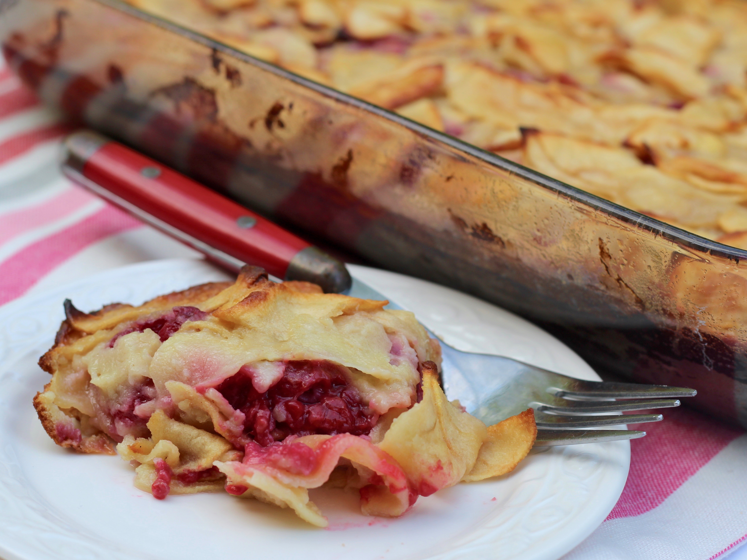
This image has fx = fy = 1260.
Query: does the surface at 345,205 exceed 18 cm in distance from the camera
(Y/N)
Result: Y
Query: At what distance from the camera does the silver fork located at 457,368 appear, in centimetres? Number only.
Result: 37
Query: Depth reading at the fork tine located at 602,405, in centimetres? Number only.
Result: 34
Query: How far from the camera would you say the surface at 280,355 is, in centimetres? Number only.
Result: 33
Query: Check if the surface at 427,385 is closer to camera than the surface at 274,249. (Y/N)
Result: Y
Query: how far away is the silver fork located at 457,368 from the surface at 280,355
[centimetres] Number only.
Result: 6
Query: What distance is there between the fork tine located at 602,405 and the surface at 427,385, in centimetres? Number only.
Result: 5
